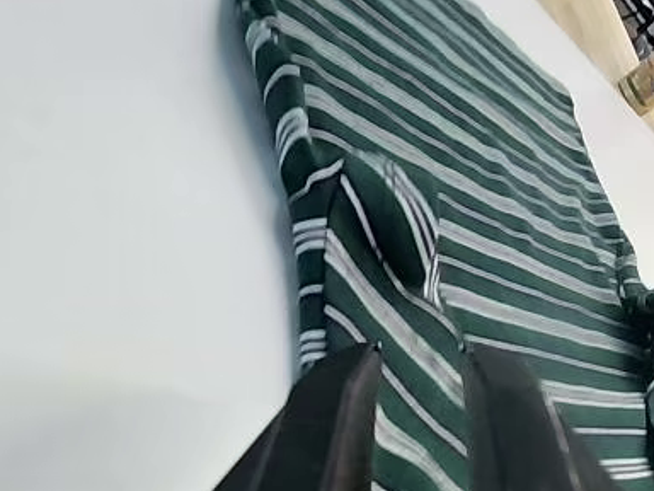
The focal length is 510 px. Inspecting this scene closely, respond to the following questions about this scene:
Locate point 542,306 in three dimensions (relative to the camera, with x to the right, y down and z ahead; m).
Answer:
(0.115, 0.032, 0.261)

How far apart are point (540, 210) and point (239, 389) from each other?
9.56 inches

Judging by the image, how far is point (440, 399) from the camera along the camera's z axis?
17.7 centimetres

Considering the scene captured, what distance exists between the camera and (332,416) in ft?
0.227

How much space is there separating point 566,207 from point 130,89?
28.7cm

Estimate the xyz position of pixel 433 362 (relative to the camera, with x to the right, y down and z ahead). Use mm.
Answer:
(39, 43, 183)

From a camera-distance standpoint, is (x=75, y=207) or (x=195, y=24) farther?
(x=195, y=24)

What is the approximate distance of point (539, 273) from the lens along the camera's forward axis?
274mm

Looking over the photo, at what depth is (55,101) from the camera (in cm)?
16.1

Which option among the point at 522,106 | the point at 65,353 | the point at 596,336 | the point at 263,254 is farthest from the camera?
the point at 522,106

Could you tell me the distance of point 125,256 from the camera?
150mm

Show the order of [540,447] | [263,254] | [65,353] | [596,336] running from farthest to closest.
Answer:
[596,336]
[263,254]
[65,353]
[540,447]

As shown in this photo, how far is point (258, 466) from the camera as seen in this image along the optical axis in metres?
0.064

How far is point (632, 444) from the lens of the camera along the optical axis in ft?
0.820

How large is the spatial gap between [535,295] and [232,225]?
0.553 ft

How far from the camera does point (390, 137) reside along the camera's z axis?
24.7 cm

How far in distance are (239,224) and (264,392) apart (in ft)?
0.185

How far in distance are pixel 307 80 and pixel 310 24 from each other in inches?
1.53

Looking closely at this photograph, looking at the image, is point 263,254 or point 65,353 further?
point 263,254

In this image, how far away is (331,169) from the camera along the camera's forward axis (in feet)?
0.619

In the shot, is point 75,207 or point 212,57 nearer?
point 75,207

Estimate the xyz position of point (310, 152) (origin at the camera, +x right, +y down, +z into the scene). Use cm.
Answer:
(-0.5, -3.3, 19.1)

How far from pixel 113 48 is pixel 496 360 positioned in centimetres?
15.9
